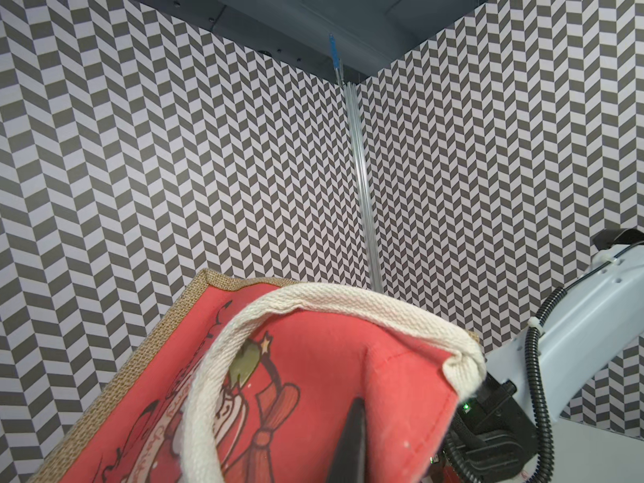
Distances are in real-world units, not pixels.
| measured distance the point at (315,234) to the point at (496,117) | 53 cm |
| the point at (138,154) distance to camera | 54 cm |
| farther from lens, the point at (315,234) or the point at (98,216) | the point at (315,234) |
| deeper object, the point at (496,117) vs the point at (590,455) | the point at (496,117) |
| straight-line distance the point at (347,247) to the point at (98,216) | 60 cm |
| the point at (361,228) distance from lens | 92 cm |
